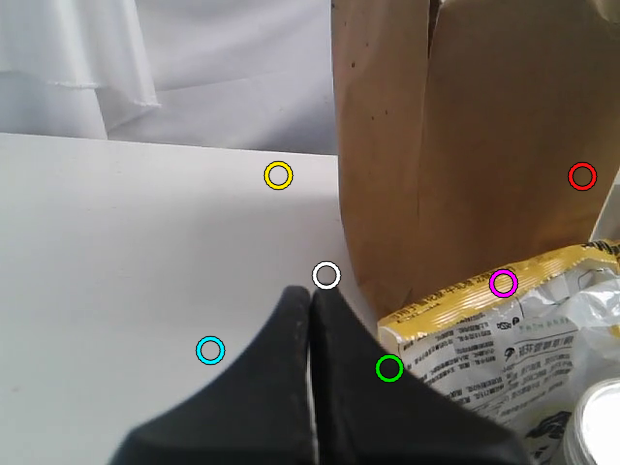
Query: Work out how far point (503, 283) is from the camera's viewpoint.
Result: ~26.7 cm
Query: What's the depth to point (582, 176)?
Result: ~29.8 cm
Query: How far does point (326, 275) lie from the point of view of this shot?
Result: ~45.5 cm
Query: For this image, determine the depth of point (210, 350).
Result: ~36.9 cm
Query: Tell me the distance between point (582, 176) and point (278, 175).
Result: ~39.6 cm
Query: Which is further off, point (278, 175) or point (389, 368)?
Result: point (278, 175)
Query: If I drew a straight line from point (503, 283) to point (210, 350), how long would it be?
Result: ~22.0 cm
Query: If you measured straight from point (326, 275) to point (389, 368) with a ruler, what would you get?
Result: ~37.9 cm
